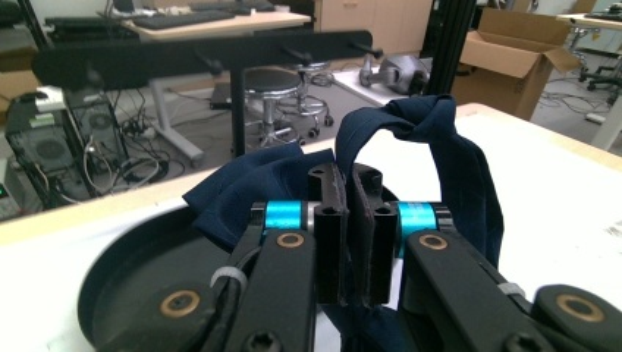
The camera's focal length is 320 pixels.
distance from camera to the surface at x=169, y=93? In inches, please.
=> Estimated at 97.5 in.
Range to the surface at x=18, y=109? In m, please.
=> 1.230 m.
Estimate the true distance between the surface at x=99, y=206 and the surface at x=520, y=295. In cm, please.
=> Just about 44.2 cm.
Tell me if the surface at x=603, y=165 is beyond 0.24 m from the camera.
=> yes
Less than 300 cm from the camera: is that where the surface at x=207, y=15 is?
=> yes
